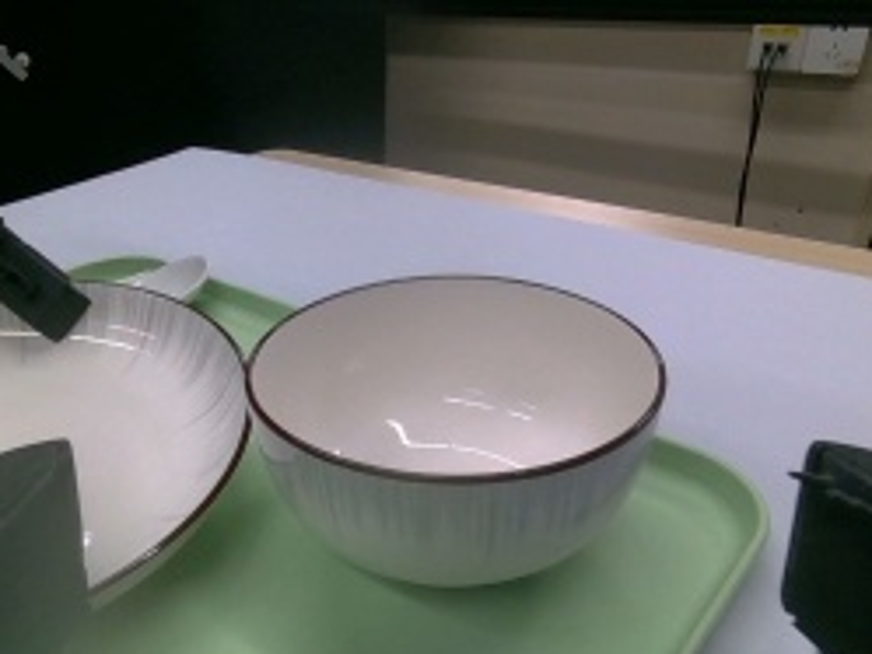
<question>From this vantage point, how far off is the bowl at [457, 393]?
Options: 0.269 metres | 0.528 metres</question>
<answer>0.269 metres</answer>
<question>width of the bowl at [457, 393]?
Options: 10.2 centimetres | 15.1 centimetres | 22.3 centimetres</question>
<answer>10.2 centimetres</answer>
